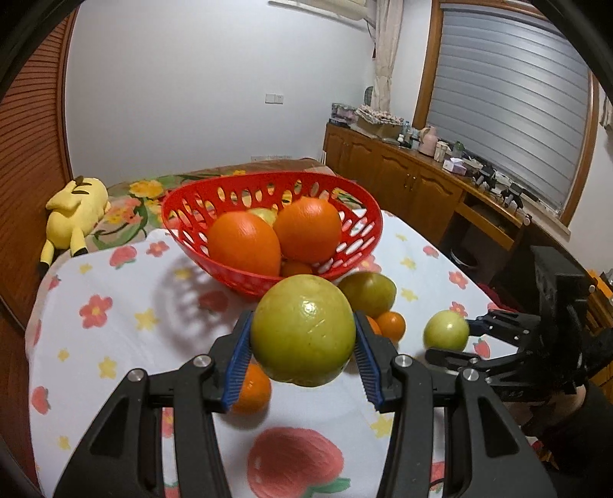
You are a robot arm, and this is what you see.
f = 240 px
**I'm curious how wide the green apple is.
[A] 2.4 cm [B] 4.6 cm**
B

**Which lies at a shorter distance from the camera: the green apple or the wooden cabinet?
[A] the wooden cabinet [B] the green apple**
B

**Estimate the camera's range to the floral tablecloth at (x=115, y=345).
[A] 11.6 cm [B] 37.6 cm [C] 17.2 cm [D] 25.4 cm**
C

